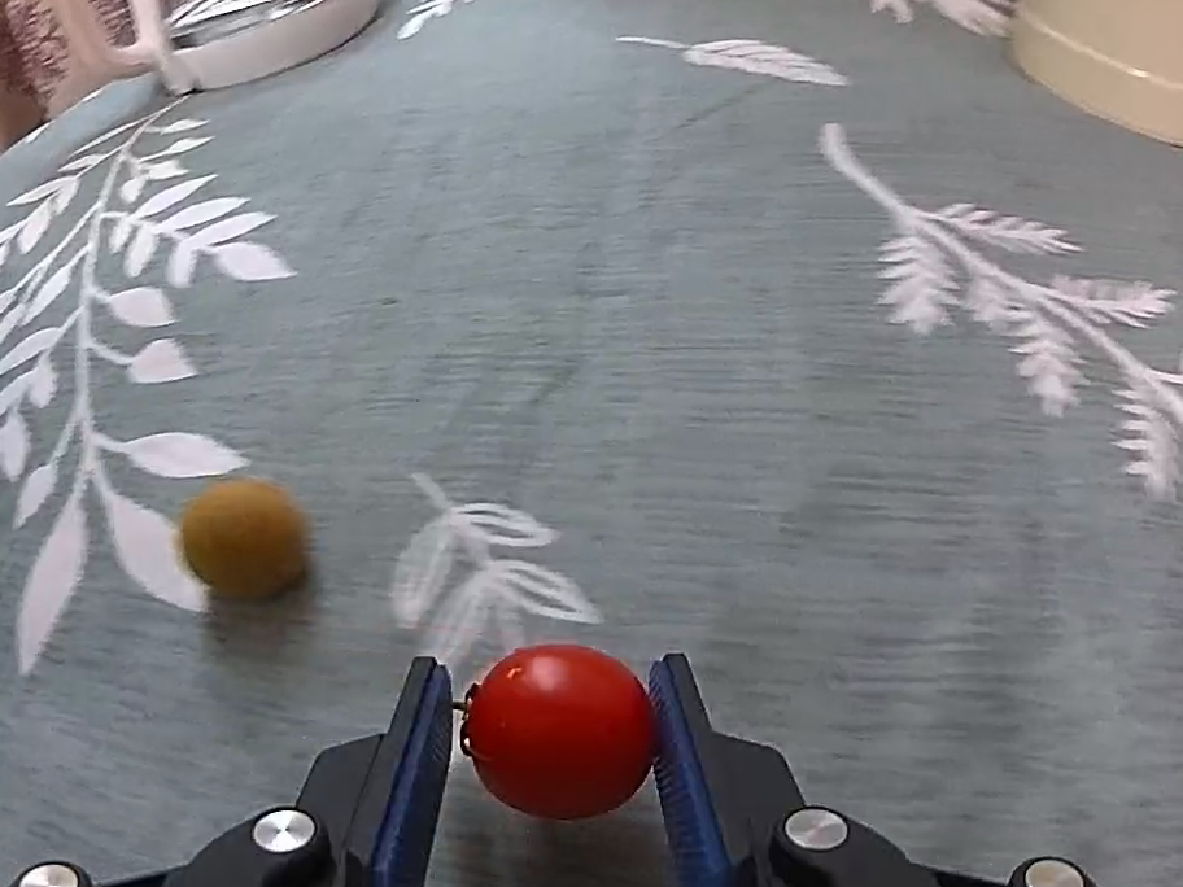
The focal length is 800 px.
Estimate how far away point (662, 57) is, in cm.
31.5
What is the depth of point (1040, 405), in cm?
16.7
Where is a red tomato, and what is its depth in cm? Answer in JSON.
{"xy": [561, 730], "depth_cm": 10.5}
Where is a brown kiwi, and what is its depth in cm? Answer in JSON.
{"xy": [243, 536], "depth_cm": 15.3}
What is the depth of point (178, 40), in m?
0.387
